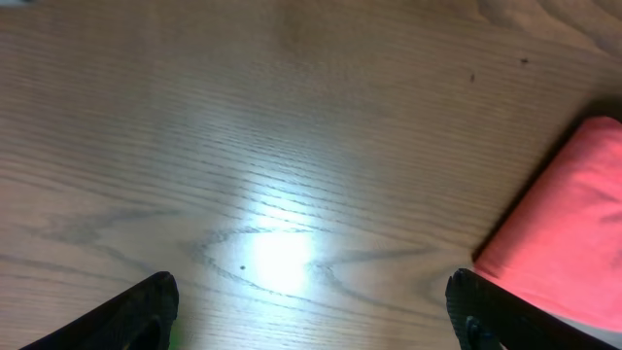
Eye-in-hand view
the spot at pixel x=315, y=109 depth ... 22.9 centimetres
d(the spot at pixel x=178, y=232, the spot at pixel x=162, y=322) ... 18.6 centimetres
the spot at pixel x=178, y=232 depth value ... 26.0 centimetres
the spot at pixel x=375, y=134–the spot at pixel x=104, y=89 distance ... 19.3 centimetres
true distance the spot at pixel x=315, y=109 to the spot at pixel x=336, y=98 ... 1.7 centimetres
